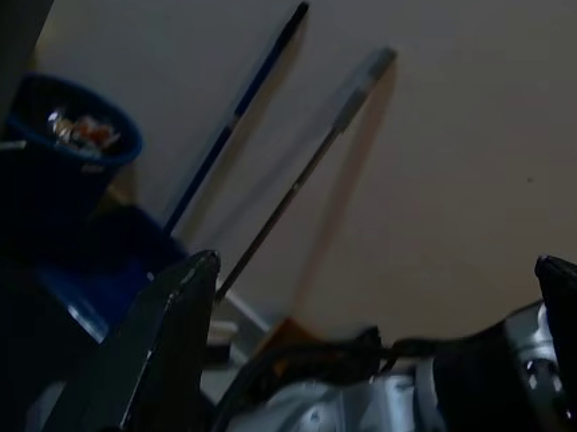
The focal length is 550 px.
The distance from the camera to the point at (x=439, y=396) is 27 cm.
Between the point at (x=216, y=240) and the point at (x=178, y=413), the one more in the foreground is the point at (x=178, y=413).
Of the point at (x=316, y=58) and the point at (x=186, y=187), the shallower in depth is the point at (x=316, y=58).
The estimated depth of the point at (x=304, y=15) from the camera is 98 cm.
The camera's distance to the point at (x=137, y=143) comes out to 111 cm.
